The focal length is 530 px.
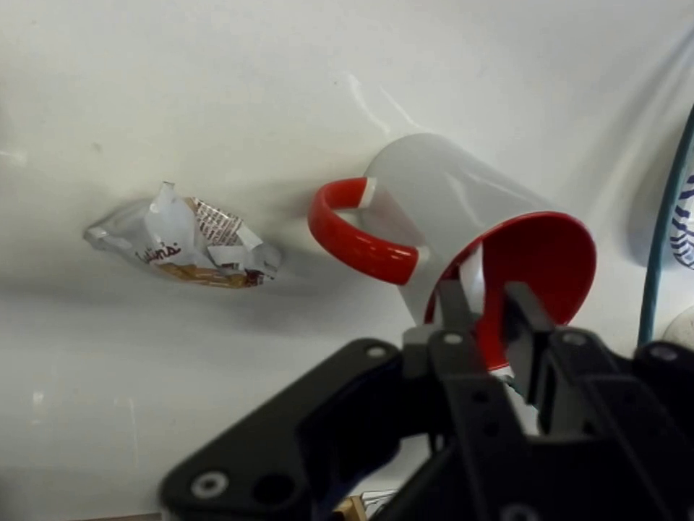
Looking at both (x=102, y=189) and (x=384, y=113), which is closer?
(x=102, y=189)

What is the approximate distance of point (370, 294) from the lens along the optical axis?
0.353 metres

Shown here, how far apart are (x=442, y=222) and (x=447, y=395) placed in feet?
0.460

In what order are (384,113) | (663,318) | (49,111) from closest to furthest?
(49,111), (384,113), (663,318)

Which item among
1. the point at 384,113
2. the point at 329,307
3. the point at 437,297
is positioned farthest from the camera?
the point at 329,307

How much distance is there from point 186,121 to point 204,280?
0.077 meters

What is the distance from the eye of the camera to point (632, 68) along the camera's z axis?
1.054ft

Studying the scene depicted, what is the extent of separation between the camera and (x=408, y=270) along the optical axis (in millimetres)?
224

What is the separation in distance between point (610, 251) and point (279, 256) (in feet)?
0.899

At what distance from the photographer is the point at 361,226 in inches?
11.60

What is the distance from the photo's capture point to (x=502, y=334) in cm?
17.7

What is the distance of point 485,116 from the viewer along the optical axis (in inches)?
12.13

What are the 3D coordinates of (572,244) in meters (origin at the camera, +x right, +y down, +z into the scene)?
(0.105, -0.007, 0.238)

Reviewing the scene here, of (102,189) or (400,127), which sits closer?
(102,189)

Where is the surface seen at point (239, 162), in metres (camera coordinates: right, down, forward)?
(-0.055, -0.051, 0.279)

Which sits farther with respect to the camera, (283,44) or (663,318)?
(663,318)

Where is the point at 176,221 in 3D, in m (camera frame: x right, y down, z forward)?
(-0.077, -0.018, 0.248)

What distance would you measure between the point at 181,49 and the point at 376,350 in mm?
187

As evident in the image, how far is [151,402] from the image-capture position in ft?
1.133

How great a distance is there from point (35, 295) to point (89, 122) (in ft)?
0.323

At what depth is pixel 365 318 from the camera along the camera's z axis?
1.192ft

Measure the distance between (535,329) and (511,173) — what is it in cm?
22.1

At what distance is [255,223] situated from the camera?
0.301 m
